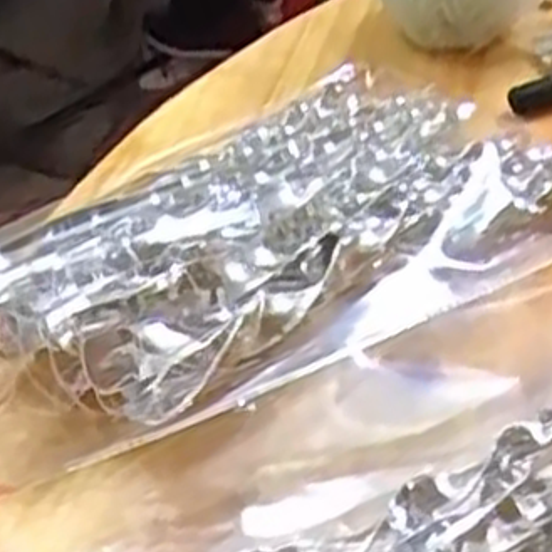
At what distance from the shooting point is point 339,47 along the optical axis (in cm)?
79.2

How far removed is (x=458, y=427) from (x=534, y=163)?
0.179 m

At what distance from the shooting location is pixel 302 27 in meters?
0.809

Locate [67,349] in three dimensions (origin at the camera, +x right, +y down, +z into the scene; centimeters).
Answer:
(-8.9, 3.2, 48.5)

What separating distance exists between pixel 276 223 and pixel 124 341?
11.4 cm

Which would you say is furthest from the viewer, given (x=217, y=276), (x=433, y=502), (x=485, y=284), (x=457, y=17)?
(x=457, y=17)

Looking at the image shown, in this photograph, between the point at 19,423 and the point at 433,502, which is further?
the point at 19,423

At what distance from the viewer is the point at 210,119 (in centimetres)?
71.6

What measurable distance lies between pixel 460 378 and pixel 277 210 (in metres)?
0.117

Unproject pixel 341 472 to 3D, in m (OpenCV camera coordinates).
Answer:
(0.027, 0.081, 0.473)

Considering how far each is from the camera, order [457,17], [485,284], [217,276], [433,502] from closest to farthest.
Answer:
[433,502]
[217,276]
[485,284]
[457,17]

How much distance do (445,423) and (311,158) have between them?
161mm

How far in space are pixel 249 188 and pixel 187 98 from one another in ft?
0.667

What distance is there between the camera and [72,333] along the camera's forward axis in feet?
1.580

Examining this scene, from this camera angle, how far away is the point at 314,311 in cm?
49.9

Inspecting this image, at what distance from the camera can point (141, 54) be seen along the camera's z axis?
8.028 ft

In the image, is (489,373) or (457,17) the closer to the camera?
(489,373)

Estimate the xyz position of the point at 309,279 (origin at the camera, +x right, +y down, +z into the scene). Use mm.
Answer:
(15, 2, 506)

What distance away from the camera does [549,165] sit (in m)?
0.619

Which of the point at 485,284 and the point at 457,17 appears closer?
the point at 485,284

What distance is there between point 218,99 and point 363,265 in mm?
237

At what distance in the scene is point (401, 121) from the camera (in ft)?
2.108

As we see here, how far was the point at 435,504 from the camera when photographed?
1.343 ft
